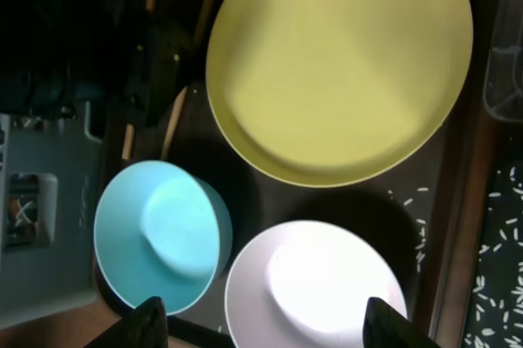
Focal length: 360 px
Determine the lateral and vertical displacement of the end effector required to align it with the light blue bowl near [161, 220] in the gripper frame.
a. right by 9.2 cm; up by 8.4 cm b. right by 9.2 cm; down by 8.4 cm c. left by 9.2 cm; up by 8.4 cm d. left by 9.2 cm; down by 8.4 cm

d

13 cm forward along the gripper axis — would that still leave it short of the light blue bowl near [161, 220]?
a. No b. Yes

b

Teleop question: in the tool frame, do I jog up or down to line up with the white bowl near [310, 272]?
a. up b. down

b

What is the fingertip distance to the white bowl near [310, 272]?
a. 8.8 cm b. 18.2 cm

b

